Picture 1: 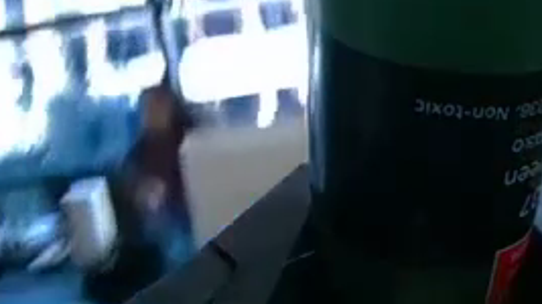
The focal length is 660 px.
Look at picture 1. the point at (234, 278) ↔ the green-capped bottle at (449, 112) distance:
28 mm
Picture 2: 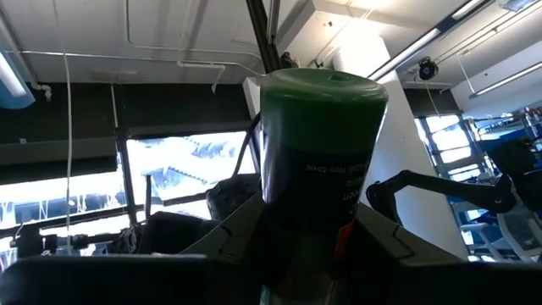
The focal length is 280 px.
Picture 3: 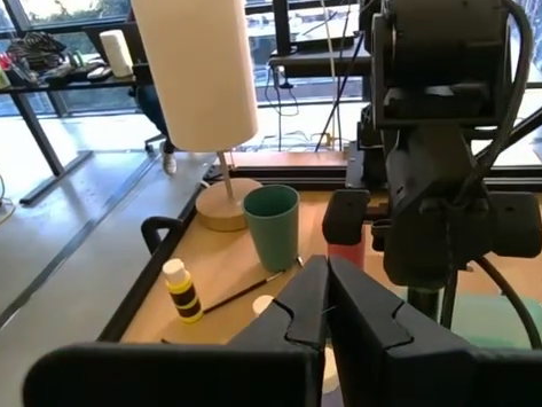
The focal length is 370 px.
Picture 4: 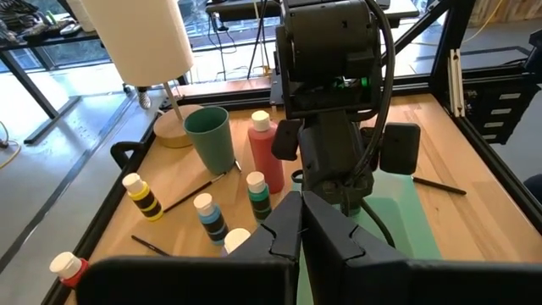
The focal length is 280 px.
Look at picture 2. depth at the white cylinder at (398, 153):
3175 mm
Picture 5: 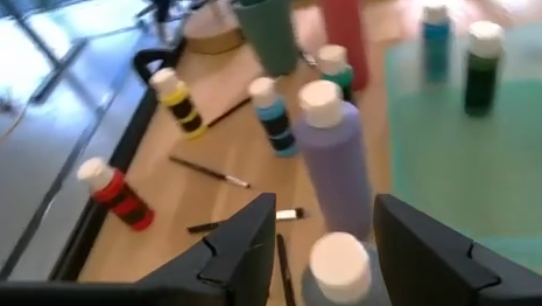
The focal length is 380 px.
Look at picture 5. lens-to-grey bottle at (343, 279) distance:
168 mm
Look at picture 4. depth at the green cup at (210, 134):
487 mm
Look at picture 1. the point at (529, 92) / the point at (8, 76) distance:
3991 mm
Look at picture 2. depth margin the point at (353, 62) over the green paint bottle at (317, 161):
3224 mm
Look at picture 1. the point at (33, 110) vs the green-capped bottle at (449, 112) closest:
the green-capped bottle at (449, 112)
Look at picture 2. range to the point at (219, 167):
3334 mm
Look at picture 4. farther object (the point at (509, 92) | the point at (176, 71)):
the point at (509, 92)
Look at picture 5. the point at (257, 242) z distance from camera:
77 mm
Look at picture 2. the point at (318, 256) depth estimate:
76 mm
